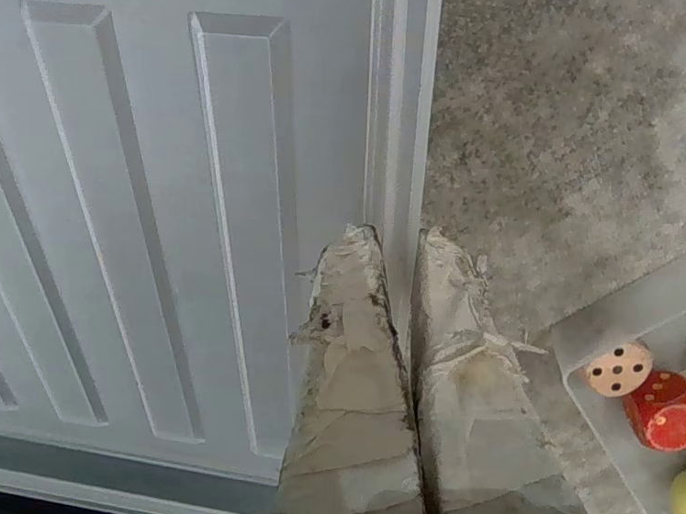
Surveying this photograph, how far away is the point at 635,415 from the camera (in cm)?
47.1

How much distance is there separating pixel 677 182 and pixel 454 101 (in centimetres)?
17.9

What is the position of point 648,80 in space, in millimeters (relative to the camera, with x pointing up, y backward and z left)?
(124, -417, -214)

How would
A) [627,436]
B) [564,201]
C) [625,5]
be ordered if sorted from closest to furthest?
1. [625,5]
2. [564,201]
3. [627,436]

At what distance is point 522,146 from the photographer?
43.5cm

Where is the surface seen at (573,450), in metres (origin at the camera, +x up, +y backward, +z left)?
(-0.175, -0.524, -0.208)

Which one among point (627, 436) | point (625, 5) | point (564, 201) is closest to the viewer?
point (625, 5)

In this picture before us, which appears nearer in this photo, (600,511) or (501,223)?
(501,223)

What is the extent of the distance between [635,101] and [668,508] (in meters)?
0.38

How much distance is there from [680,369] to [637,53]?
0.26 metres

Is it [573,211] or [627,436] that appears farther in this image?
[627,436]

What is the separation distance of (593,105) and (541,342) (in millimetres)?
190

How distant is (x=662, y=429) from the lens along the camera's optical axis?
0.46m

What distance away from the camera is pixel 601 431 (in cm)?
51.6

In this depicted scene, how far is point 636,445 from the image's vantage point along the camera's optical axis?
51.8cm

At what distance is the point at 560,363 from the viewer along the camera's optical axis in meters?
0.45

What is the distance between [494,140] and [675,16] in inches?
5.58

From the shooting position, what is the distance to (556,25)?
1.335 ft

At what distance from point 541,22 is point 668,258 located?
20.7 cm

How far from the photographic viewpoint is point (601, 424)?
0.51 meters

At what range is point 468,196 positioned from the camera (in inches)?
17.68

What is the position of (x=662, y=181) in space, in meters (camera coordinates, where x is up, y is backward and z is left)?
(0.056, -0.440, -0.238)

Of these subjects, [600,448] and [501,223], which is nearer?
[501,223]
